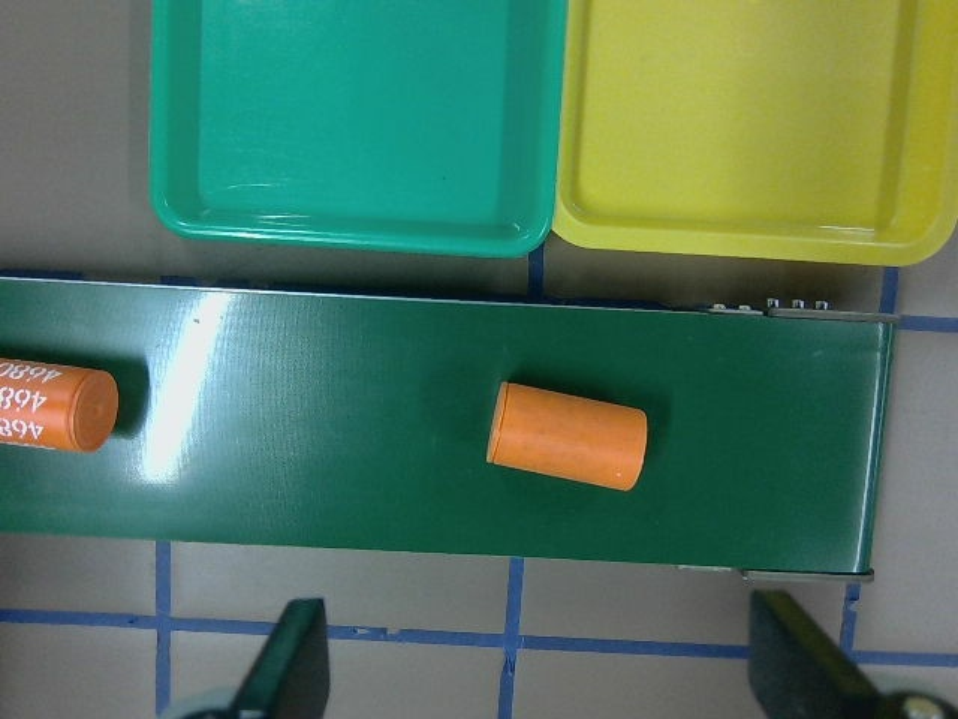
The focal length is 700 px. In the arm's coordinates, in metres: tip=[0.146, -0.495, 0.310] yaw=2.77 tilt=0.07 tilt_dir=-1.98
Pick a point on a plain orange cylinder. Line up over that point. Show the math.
Plain orange cylinder: pixel (547, 433)
Where the gripper would land: (504, 449)
Error right in the image ≈ 0.024 m
Error up in the image ≈ 0.008 m
Image right, in the arm's axes = (cos(yaw), sin(yaw)) = (cos(2.77), sin(2.77)) = (-0.932, 0.363)
Image up, in the arm's axes = (-sin(yaw), cos(yaw)) = (-0.363, -0.932)
Move = error right × image right + error up × image up = 0.024 × (-0.932, 0.363) + 0.008 × (-0.363, -0.932) = (-0.025, 0.001) m
Goal = tip + move = (0.146, -0.495) + (-0.025, 0.001) = (0.121, -0.494) m
Length of the move = √((-0.025)² + 0.001²) = 0.025 m
Lined up to begin with (within 0.02 m)? 0.025 ≥ 0.02, so no
